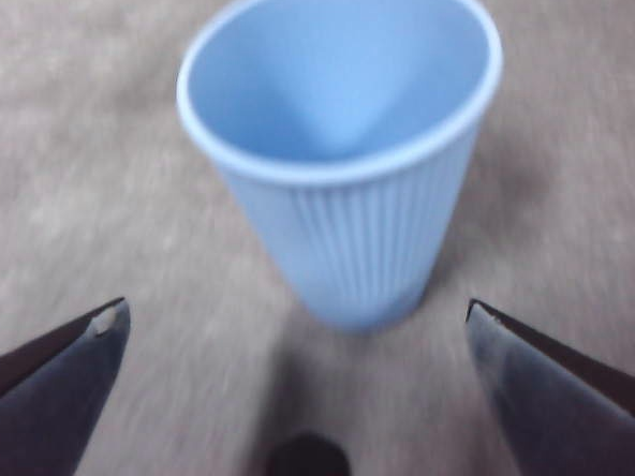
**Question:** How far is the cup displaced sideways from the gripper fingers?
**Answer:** 0.5 inches to the right.

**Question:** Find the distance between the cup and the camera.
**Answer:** 6.8 inches.

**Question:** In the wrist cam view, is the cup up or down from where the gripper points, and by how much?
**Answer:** 2.1 inches up.

